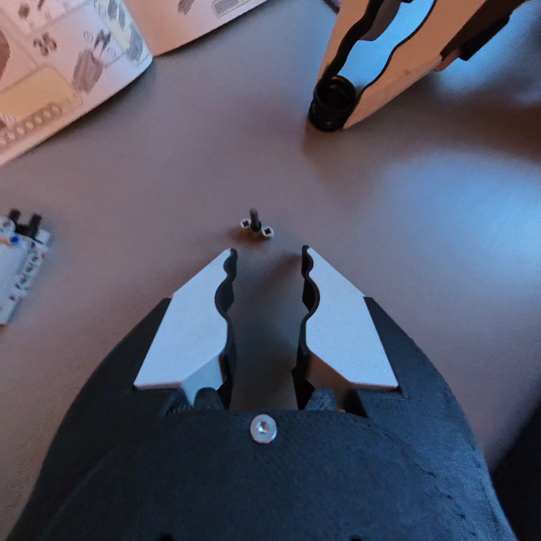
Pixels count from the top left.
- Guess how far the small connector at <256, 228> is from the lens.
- 6.1 inches.
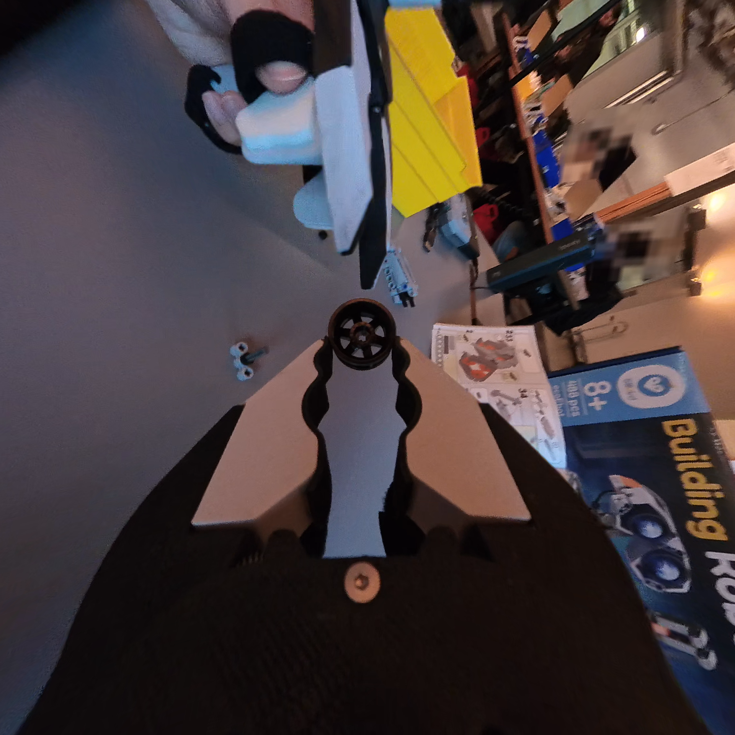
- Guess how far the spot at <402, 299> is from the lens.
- 13.6 inches.
